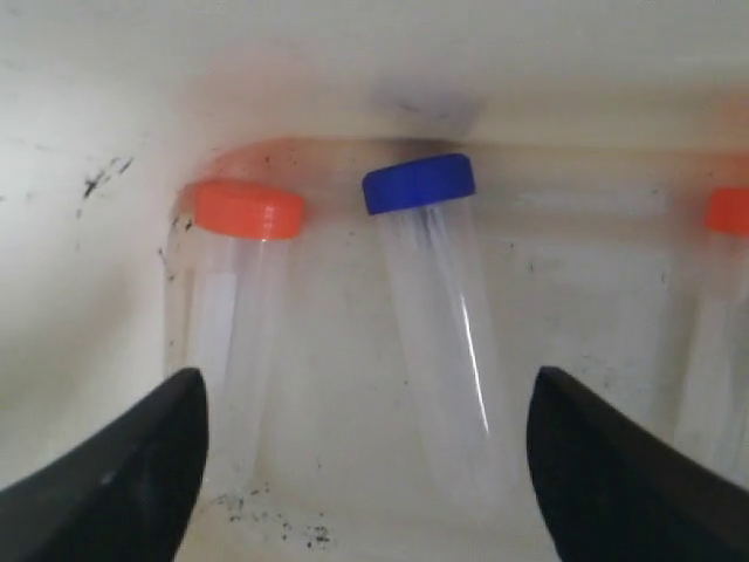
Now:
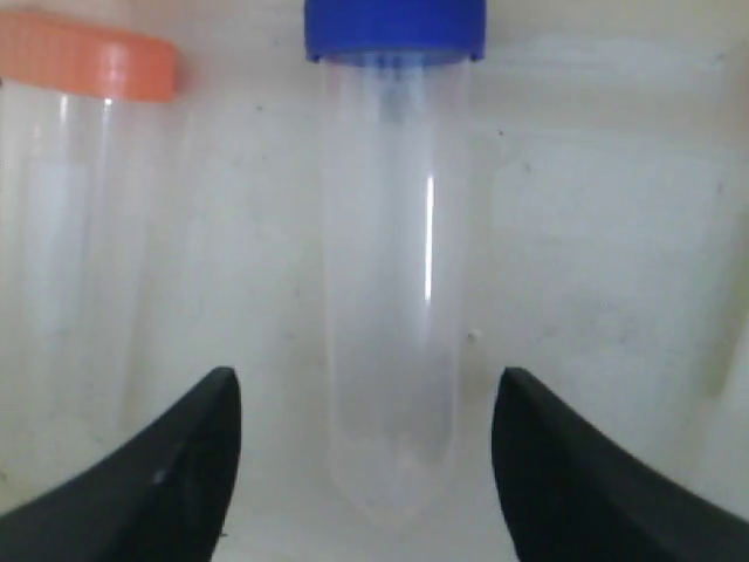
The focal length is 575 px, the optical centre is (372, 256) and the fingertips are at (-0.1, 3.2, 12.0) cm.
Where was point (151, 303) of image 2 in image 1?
[282, 368]
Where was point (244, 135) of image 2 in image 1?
[341, 252]
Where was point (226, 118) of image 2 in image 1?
[330, 242]
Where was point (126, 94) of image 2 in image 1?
[274, 235]
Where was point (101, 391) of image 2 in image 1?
[243, 431]
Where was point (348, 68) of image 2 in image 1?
[398, 217]
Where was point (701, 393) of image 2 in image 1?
[665, 420]
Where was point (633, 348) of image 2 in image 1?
[614, 389]
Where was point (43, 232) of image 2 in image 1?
[213, 324]
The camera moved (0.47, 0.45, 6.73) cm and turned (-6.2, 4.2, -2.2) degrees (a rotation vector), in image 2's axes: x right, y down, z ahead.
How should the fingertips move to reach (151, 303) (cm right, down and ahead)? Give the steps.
Match in image 1: (282, 368)
Lens distortion: small
Without the rotation = (282, 368) rotated by (6.2, -4.2, 2.2) degrees = (237, 301)
Shift in x = 237 − 151 = 86 px
Pixels from centre = 237 − 372 = -135 px
Depth = (focal length × move right − pixels from centre × move ahead) / shift = (575 × 0.47 − (-135) × 6.73) / 86 = (270.25 − (-908.55)) / 86 = 1178.8 / 86 = 13.7 cm
Right of the camera = (x − centre x) × depth / focal length = (151 − 372) × 13.7 / 575 = -5.3 cm
Down from the camera = (y − centre y) × depth / focal length = (303 − 256) × 13.7 / 575 = 1.1 cm
Offset = (right, down, depth) − fingertips = (-5.3, 1.1, 13.7) − (-0.1, 3.2, 12.0) = (-5.2, -2.1, 1.7) cm
Between the fingers? no
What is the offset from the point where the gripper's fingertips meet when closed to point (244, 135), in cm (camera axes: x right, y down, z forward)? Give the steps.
Match in image 1: (341, 252)
Lens distortion: small
Without the rotation = (341, 252) rotated by (6.2, -4.2, 2.2) degrees = (299, 187)
Shift in x = 299 − 244 = 55 px
Pixels from centre = 299 − 372 = -73 px
Depth = (focal length × move right − pixels from centre × move ahead) / shift = (575 × 0.47 − (-73) × 6.73) / 55 = (270.25 − (-491.29)) / 55 = 761.54 / 55 = 13.8 cm
Right of the camera = (x − centre x) × depth / focal length = (244 − 372) × 13.8 / 575 = -3.1 cm
Down from the camera = (y − centre y) × depth / focal length = (135 − 256) × 13.8 / 575 = -2.9 cm
Offset = (right, down, depth) − fingertips = (-3.1, -2.9, 13.8) − (-0.1, 3.2, 12.0) = (-3.0, -6.1, 1.8) cm
Between the fingers? no
